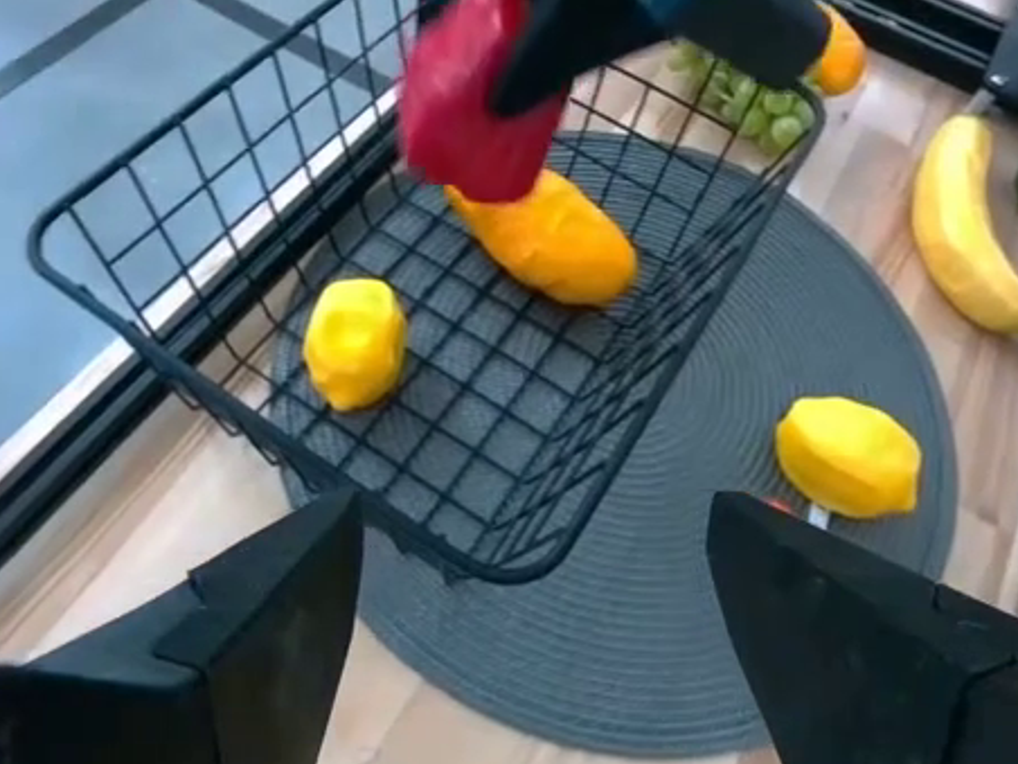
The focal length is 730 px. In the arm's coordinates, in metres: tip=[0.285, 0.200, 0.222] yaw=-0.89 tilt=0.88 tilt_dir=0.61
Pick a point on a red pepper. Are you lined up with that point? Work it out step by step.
Red pepper: pixel (471, 152)
Going straight down, the gripper lands at: (465, 716)
Offset right in the picture ≈ -0.010 m
Offset up in the picture ≈ 0.165 m
Picture right, in the arm's axes = (cos(yaw), sin(yaw)) = (cos(-0.89), sin(-0.89)) = (0.629, -0.777)
Picture up, in the arm's axes = (-sin(yaw), cos(yaw)) = (0.777, 0.629)
Move = offset right × picture right + offset up × picture up = -0.010 × (0.629, -0.777) + 0.165 × (0.777, 0.629) = (0.122, 0.112) m
Goal = tip + move = (0.285, 0.200) + (0.122, 0.112) = (0.407, 0.312) m
Length of the move = √(0.122² + 0.112²) = 0.166 m
Lined up (within 0.02 m)? 0.166 ≥ 0.02, so no
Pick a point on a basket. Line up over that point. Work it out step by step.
Basket: pixel (503, 458)
Going straight down, the gripper lands at: (465, 716)
Offset right in the picture ≈ 0.017 m
Offset up in the picture ≈ 0.120 m
Picture right, in the arm's axes = (cos(yaw), sin(yaw)) = (cos(-0.89), sin(-0.89)) = (0.629, -0.777)
Picture up, in the arm's axes = (-sin(yaw), cos(yaw)) = (0.777, 0.629)
Move = offset right × picture right + offset up × picture up = 0.017 × (0.629, -0.777) + 0.120 × (0.777, 0.629) = (0.104, 0.062) m
Goal = tip + move = (0.285, 0.200) + (0.104, 0.062) = (0.389, 0.262) m
Length of the move = √(0.104² + 0.062²) = 0.121 m
Lined up before moving (within 0.02 m)? 0.121 ≥ 0.02, so no
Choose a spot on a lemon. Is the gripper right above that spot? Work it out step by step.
Lemon: pixel (356, 321)
Going straight down, the gripper lands at: (465, 716)
Offset right in the picture ≈ -0.058 m
Offset up in the picture ≈ 0.167 m
Picture right, in the arm's axes = (cos(yaw), sin(yaw)) = (cos(-0.89), sin(-0.89)) = (0.629, -0.777)
Picture up, in the arm's axes = (-sin(yaw), cos(yaw)) = (0.777, 0.629)
Move = offset right × picture right + offset up × picture up = -0.058 × (0.629, -0.777) + 0.167 × (0.777, 0.629) = (0.093, 0.150) m
Goal = tip + move = (0.285, 0.200) + (0.093, 0.150) = (0.378, 0.350) m
Length of the move = √(0.093² + 0.150²) = 0.176 m
Lined up (within 0.02 m)? 0.176 ≥ 0.02, so no
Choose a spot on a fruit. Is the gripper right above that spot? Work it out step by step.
Fruit: pixel (983, 287)
Going straight down, the gripper lands at: (465, 716)
Offset right in the picture ≈ 0.306 m
Offset up in the picture ≈ 0.238 m
Picture right, in the arm's axes = (cos(yaw), sin(yaw)) = (cos(-0.89), sin(-0.89)) = (0.629, -0.777)
Picture up, in the arm's axes = (-sin(yaw), cos(yaw)) = (0.777, 0.629)
Move = offset right × picture right + offset up × picture up = 0.306 × (0.629, -0.777) + 0.238 × (0.777, 0.629) = (0.377, -0.088) m
Goal = tip + move = (0.285, 0.200) + (0.377, -0.088) = (0.662, 0.112) m
Length of the move = √(0.377² + (-0.088)²) = 0.387 m
Lined up (within 0.02 m)? 0.387 ≥ 0.02, so no
